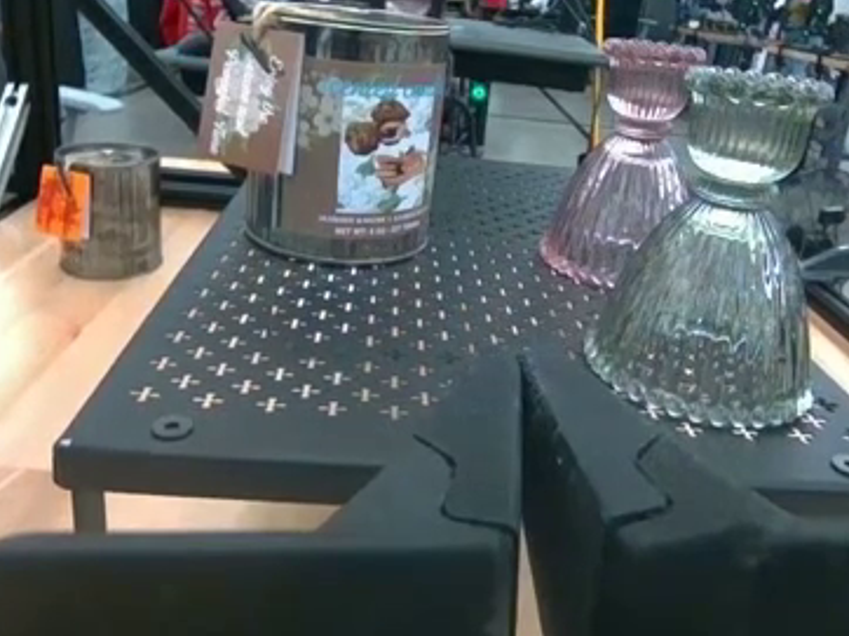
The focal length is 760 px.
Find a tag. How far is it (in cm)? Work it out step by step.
Position in the image: (62, 217)
Edges: (63, 181), (63, 240)
Size in pixels = 240 - 181 = 59 px
True size ≈ 4.4 cm
Depth = focal length × true size / size in pixels = 760 × 4.4 / 59 = 56.7 cm
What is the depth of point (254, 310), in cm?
24.8
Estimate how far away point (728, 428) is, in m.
0.21
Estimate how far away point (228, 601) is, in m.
0.04
